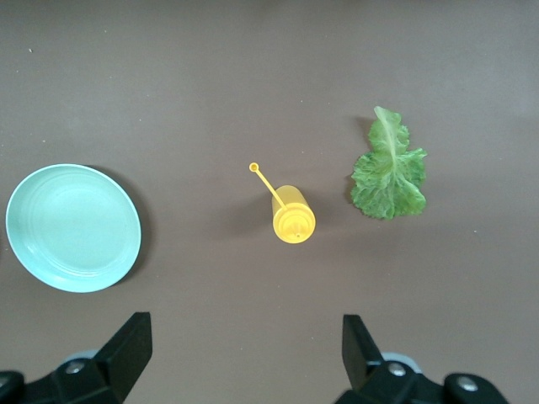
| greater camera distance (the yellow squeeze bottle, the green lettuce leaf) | The green lettuce leaf. |
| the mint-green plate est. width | 8 inches. |
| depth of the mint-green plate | 20 inches. |
